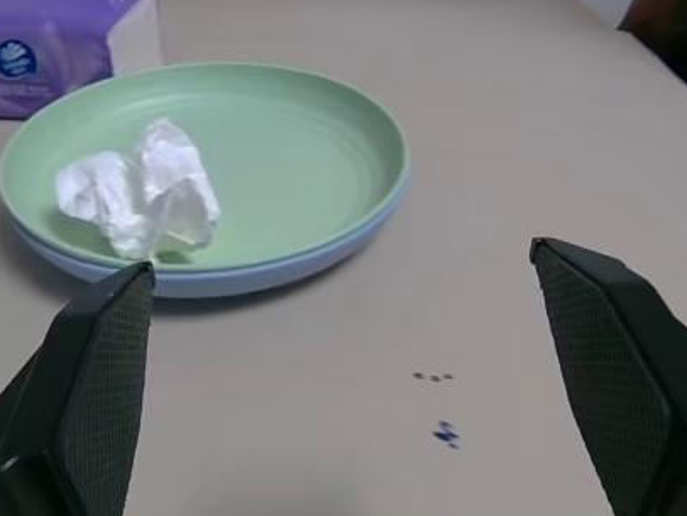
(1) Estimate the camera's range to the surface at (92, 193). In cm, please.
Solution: Around 27.4 cm
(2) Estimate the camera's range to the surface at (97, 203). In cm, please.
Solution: Around 27.1 cm
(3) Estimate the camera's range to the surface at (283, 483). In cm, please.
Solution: Around 21.3 cm
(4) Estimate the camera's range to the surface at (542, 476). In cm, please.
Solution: Around 22.4 cm
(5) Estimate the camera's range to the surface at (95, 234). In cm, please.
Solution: Around 29.6 cm
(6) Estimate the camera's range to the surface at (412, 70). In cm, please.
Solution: Around 52.7 cm
